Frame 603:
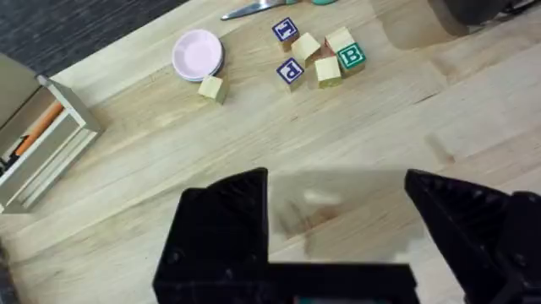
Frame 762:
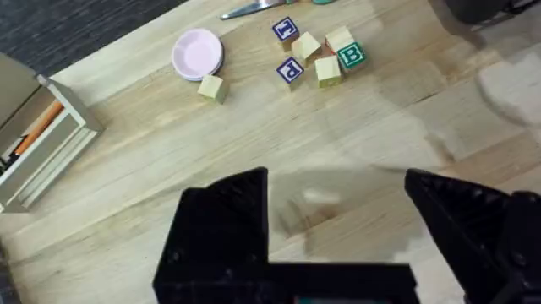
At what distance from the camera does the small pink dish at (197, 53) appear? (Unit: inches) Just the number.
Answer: 19
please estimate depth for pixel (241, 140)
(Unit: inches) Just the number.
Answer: 18
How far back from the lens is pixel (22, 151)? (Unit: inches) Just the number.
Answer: 19
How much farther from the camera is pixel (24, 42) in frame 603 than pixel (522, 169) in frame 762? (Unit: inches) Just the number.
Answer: 54
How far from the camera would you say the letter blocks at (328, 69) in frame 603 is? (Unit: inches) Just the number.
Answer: 16
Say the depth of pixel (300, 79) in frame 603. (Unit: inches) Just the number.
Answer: 17
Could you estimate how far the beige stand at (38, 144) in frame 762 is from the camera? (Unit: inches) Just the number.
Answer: 18
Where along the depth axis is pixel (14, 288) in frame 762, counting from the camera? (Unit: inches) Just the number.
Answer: 19
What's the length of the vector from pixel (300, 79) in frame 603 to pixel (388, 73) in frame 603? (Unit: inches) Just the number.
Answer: 5
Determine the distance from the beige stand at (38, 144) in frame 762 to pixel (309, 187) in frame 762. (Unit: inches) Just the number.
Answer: 16
